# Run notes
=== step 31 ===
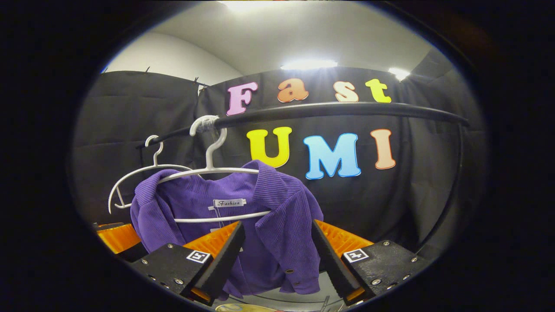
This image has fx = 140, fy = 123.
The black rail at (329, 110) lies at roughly 138mm from the camera.
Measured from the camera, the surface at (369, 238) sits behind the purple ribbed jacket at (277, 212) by 568mm.
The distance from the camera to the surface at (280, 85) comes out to 1061mm.
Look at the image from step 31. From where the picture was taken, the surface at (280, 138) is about 1035mm away.
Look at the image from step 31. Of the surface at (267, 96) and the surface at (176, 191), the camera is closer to the surface at (176, 191).
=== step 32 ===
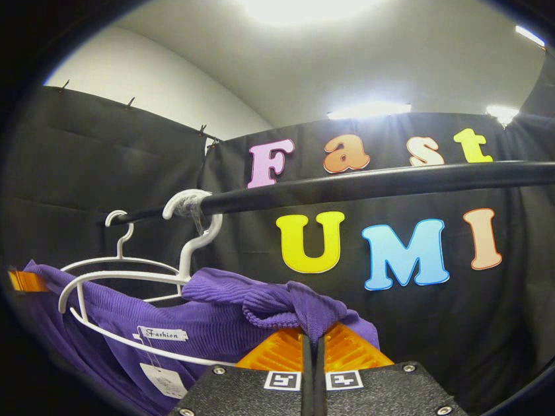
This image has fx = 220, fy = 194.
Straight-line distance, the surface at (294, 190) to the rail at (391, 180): 64mm.
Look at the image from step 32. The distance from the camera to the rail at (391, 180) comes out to 112mm.
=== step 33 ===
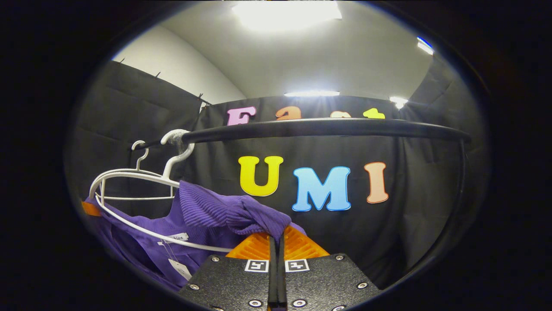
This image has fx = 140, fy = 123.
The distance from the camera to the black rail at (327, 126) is 119mm.
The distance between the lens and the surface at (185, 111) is 1208mm.
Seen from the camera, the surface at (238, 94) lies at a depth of 2824mm.
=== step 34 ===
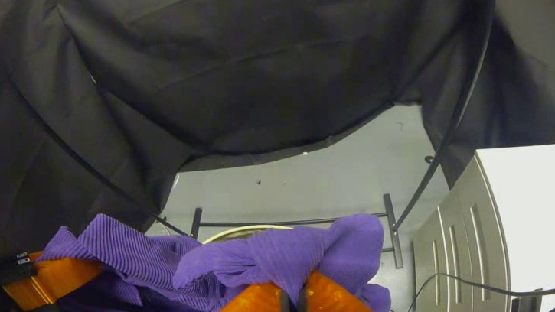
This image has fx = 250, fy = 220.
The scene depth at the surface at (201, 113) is 1099mm.
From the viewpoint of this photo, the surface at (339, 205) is 1033mm away.
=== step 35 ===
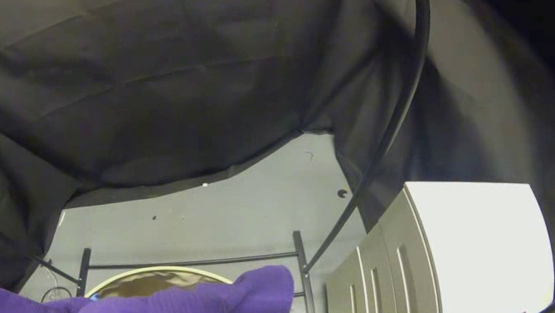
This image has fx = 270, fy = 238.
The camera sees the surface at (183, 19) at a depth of 756mm.
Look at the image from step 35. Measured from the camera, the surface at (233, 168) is 1260mm away.
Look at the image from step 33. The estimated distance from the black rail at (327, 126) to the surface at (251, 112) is 1203mm.
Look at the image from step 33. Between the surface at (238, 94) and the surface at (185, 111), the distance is 1957mm.
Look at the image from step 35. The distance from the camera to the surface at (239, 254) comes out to 943mm.
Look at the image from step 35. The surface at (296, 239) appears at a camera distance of 1018mm.
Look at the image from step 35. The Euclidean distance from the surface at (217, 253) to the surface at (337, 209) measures 576mm.
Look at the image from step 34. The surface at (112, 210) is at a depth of 1008mm.
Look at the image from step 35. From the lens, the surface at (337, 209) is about 1173mm away.
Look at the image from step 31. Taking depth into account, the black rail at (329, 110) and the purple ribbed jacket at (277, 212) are 191mm apart.
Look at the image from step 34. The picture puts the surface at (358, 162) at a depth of 1157mm.
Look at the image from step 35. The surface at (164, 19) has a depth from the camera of 730mm.
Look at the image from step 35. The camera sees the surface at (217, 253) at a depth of 929mm.
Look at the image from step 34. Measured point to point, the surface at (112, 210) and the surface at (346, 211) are 1140mm apart.
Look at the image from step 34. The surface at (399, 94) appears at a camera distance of 1108mm.
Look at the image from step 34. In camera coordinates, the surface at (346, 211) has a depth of 1007mm.
